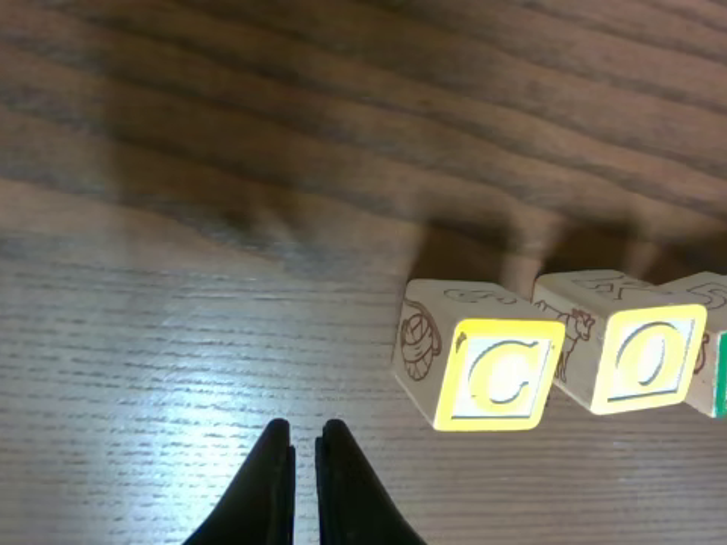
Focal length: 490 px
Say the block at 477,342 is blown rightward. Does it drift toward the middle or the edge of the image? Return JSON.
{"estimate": "the edge"}

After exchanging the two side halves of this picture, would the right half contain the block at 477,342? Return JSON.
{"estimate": "no"}

